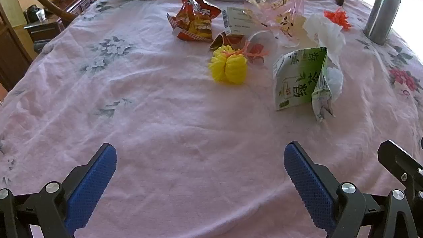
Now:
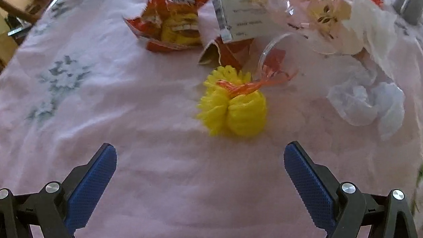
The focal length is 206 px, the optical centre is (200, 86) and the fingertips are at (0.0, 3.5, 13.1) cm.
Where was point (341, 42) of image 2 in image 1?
[297, 39]
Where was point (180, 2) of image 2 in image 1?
[201, 12]
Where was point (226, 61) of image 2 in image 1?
[226, 44]
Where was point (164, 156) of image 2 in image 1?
[185, 91]
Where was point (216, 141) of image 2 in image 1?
[217, 86]
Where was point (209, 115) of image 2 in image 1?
[215, 65]
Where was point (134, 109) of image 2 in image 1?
[167, 68]
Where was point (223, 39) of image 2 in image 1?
[226, 33]
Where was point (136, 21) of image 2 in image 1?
[173, 18]
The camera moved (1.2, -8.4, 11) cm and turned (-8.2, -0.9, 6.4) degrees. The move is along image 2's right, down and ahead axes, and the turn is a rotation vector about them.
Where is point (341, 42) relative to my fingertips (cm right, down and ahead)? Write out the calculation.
Same point in image 1: (297, 39)
Lens distortion: large, but it mostly cancels out here
With the camera's turn undone = (297, 39) rotated by (8.2, 0.9, -6.4) degrees = (298, -5)
Shift in y = -5 − 42 = -47 px
Pixels from centre = -5 − 86 = -91 px
Depth = (focal length × move down − pixels from centre × move ahead) ÷ shift = (206 × (-8.4) − (-91) × 11) ÷ (-47) = (-1730.4 − (-1001)) ÷ (-47) = -729.4 ÷ (-47) = 15.5 cm
Right of the camera ≈ 13.2 cm
Down from the camera ≈ -4.1 cm
From the fingertips = (right, down, depth) − fingertips = (13.2, -4.1, 15.5) − (0.0, 3.5, 13.1) = (13.2, -7.6, 2.4) cm
If I closed now, would that point be between the fingertips? no
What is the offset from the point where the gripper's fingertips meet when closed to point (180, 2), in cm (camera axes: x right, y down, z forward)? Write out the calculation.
Same point in image 1: (201, 12)
Lens distortion: small
With the camera's turn undone = (201, 12) rotated by (8.2, 0.9, -6.4) degrees = (194, -23)
Shift in y = -23 − 2 = -25 px
Pixels from centre = -23 − 86 = -109 px
Depth = (focal length × move down − pixels from centre × move ahead) ÷ shift = (206 × (-8.4) − (-109) × 11) ÷ (-25) = (-1730.4 − (-1199)) ÷ (-25) = -531.4 ÷ (-25) = 21.3 cm
Right of the camera ≈ -2.2 cm
Down from the camera ≈ -9.2 cm
From the fingertips = (right, down, depth) − fingertips = (-2.2, -9.2, 21.3) − (0.0, 3.5, 13.1) = (-2.2, -12.7, 8.2) cm
If I closed now, would that point be between the fingertips? no
